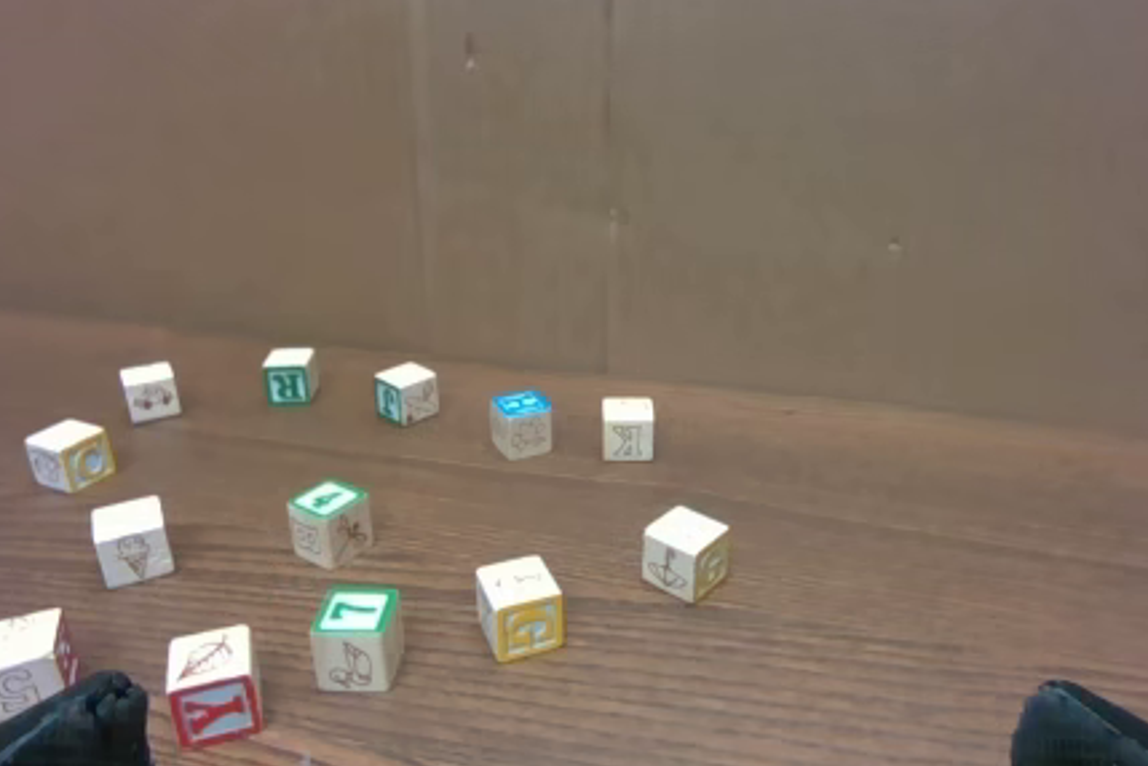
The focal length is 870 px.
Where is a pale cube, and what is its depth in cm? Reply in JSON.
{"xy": [132, 539], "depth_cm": 40.9}
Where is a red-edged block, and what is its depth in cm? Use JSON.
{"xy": [215, 713], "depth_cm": 32.2}
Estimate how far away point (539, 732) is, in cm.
33.3
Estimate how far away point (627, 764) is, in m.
0.32
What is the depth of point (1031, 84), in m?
0.50
